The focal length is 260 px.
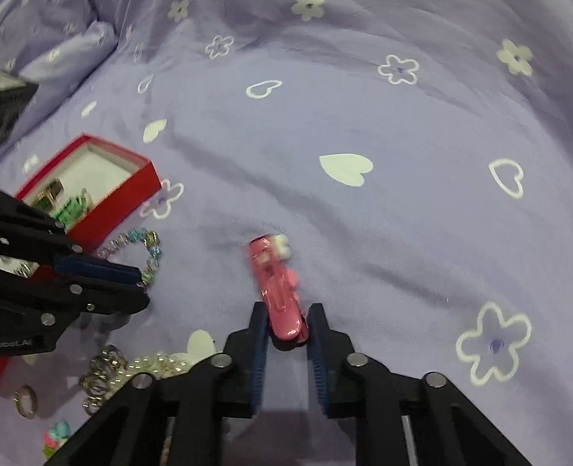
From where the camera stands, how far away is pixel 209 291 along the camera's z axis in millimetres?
135

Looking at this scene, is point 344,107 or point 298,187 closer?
point 298,187

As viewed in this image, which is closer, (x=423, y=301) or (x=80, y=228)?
(x=423, y=301)

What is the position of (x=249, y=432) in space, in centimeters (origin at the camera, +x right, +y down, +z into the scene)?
(-1.6, 8.7, 9.0)

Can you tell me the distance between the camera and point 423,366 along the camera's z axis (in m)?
0.097

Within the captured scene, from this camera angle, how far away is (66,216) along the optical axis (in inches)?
6.98

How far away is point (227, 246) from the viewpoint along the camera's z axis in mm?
151

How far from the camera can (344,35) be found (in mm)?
233

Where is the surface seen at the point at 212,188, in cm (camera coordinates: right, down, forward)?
(-5.3, -3.3, 18.4)

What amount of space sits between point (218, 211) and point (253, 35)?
0.895ft

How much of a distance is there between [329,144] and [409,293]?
12.1 cm

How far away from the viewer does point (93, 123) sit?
1.014ft

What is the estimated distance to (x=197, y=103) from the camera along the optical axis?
0.265m

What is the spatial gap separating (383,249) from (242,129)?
6.13 inches

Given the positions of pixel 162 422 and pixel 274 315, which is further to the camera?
pixel 274 315

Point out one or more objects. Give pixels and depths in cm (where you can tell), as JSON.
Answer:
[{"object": "ring", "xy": [26, 402]}, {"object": "pink hair clip", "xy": [275, 286], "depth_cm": 12.3}]

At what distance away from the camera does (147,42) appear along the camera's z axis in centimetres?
35.0
